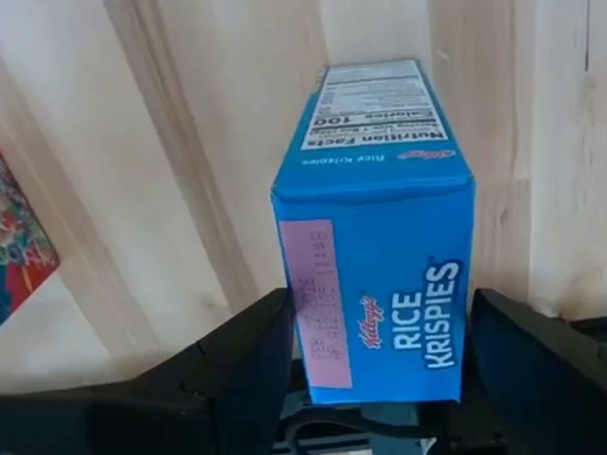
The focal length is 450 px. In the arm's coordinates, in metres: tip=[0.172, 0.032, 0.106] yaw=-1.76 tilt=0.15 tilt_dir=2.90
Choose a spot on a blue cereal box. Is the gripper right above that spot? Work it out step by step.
Blue cereal box: at (373, 193)
Where the gripper would land: (386, 308)
Gap right in the picture ~ -0.005 m
Gap up in the picture ~ 0.035 m
Picture right, in the arm's axes = (cos(yaw), sin(yaw)) = (cos(-1.76), sin(-1.76)) = (-0.188, -0.982)
Picture up, in the arm's axes = (-sin(yaw), cos(yaw)) = (0.982, -0.188)
Move = gap right * picture right + gap up * picture up = -0.005 * (-0.188, -0.982) + 0.035 * (0.982, -0.188) = (0.035, -0.002) m
Target = tip + move = (0.172, 0.032) + (0.035, -0.002) = (0.207, 0.030) m
Distance to move = sqrt(0.035**2 + (-0.002)**2) = 0.035 m
Lined up (within 0.02 m)? 0.035 >= 0.02, so no
